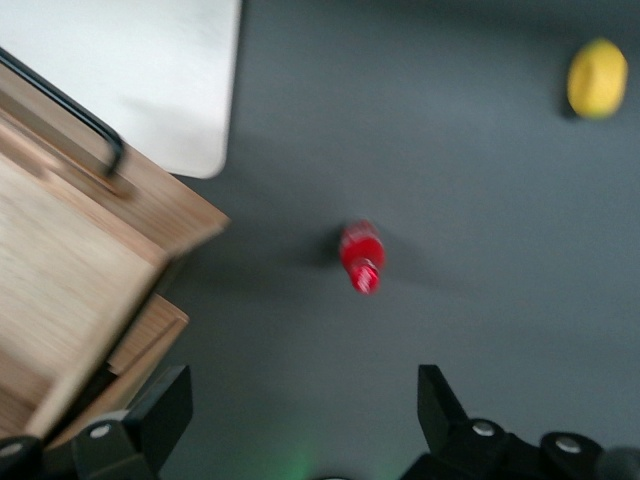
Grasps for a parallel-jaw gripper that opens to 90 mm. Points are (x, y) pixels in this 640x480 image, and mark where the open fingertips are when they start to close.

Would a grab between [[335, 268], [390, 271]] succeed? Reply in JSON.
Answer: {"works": true}

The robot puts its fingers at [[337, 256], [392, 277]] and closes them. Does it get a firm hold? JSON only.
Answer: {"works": true}

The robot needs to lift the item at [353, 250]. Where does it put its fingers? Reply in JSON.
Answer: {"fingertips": [[338, 267], [386, 262]]}

